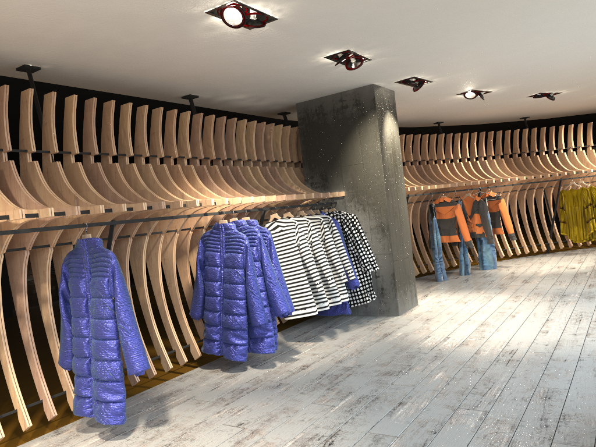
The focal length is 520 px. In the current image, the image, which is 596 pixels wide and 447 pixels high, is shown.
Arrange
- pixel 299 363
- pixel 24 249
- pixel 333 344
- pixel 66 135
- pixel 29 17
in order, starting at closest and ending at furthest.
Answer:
pixel 29 17 < pixel 24 249 < pixel 66 135 < pixel 299 363 < pixel 333 344

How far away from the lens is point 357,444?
116 inches

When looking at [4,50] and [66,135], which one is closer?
[4,50]

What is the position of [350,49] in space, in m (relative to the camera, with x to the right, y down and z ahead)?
(0.48, -1.51, 4.71)

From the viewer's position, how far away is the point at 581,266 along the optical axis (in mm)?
8252

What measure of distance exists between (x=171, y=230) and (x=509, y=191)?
24.2 feet

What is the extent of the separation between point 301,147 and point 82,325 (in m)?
3.92

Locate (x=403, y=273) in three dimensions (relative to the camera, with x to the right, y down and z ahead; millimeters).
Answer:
(1290, 727, 6337)

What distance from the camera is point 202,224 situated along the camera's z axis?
5249 millimetres

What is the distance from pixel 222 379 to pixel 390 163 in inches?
130

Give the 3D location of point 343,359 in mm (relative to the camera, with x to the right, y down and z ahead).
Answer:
(409, 1297, 4624)

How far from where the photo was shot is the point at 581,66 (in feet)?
21.1

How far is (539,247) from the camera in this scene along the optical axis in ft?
37.8

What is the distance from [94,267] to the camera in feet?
11.3

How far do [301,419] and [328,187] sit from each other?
3.62 meters

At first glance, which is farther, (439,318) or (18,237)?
(439,318)

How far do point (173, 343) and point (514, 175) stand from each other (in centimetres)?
751

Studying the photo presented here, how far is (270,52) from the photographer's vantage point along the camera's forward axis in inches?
179

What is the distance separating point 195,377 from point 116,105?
3.52 m

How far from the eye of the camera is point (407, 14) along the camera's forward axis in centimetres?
399

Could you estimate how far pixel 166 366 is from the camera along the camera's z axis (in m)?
4.60

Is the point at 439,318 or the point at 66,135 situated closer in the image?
the point at 66,135

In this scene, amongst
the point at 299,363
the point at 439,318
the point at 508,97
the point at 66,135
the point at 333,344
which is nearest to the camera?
the point at 66,135
